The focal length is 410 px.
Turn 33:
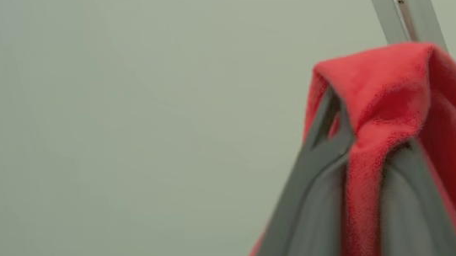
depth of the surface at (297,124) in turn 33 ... 61.7 cm
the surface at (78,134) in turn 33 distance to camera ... 65.3 cm
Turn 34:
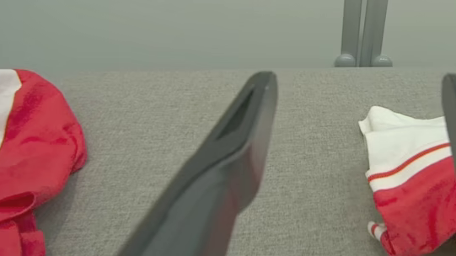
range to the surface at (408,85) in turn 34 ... 39.7 cm
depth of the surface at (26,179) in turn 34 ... 29.3 cm
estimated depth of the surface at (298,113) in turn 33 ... 61.2 cm
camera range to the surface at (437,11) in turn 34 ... 66.0 cm
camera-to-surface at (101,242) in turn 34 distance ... 27.4 cm
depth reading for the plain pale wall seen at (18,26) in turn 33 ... 62.1 cm
